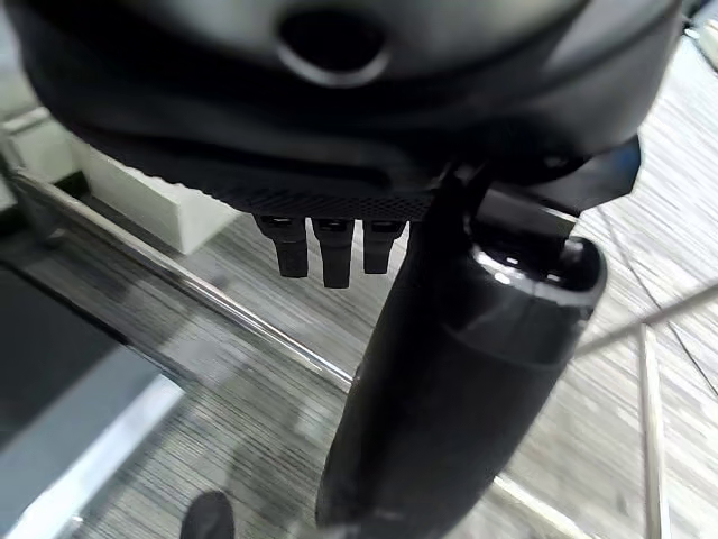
[request] What's the distance between the spot at (104, 283) and the spot at (562, 206)? Give it in cm.
[reply] 71
[request] Determine the distance from the spot at (358, 185) to the spot at (688, 464). Give it in cm.
[reply] 111
[request] Which is at less depth: the spot at (688, 464) or the spot at (562, 206)?
[reply] spot at (562, 206)
[request] Can you tell if the spot at (426, 118) is closer to the camera than the spot at (306, 395)? Reply YES or NO.
[reply] YES
[request] Which of these is closer to the viewer: the spot at (104, 283) or the spot at (358, 185)?
[reply] spot at (358, 185)
